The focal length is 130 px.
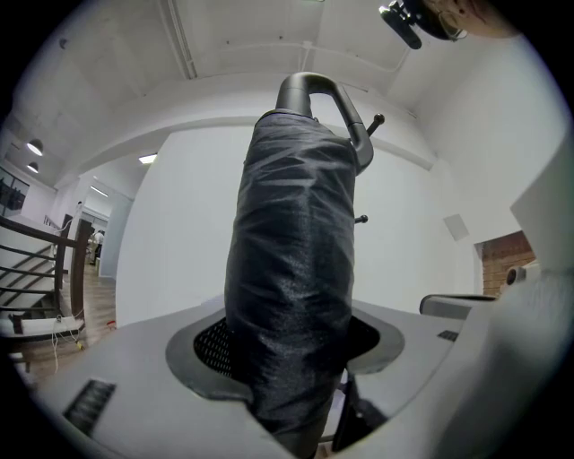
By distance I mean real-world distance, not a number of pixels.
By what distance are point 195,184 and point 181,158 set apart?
0.310 m

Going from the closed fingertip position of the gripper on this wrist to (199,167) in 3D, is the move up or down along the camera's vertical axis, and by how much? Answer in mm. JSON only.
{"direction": "up", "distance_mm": 437}

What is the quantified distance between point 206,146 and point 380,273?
1310 mm

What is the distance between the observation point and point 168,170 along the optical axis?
696mm

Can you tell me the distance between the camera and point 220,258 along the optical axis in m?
0.570

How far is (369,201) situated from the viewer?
2.309 feet

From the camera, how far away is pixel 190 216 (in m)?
0.617

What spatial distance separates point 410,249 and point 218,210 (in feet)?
3.616

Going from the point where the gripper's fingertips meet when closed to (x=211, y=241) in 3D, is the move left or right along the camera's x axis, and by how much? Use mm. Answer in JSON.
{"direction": "left", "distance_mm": 367}

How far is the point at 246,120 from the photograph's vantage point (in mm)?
811

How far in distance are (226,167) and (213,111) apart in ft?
2.124

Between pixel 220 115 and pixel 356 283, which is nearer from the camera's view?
pixel 356 283

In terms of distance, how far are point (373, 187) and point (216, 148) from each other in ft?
3.405

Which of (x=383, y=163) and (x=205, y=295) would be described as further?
(x=383, y=163)

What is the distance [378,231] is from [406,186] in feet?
1.640

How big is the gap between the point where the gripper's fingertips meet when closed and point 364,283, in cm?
62.5

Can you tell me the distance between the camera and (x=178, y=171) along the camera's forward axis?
695 mm

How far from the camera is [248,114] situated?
0.795 m

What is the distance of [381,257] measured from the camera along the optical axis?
61.5cm

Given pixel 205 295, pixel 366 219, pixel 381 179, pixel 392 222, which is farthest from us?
pixel 381 179

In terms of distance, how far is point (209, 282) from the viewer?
0.532 metres

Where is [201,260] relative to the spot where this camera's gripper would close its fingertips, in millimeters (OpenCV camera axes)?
(-408, 93, 451)

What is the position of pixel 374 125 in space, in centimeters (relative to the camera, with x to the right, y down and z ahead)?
(16.5, -19.7, 19.2)

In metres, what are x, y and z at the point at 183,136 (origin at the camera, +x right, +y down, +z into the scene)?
(-0.828, -0.739, 0.794)

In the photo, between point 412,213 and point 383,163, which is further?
point 383,163

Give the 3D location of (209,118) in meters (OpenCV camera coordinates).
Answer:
(-0.595, -0.846, 0.778)

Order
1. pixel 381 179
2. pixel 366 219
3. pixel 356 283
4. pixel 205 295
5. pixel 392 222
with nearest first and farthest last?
1. pixel 366 219
2. pixel 205 295
3. pixel 356 283
4. pixel 392 222
5. pixel 381 179
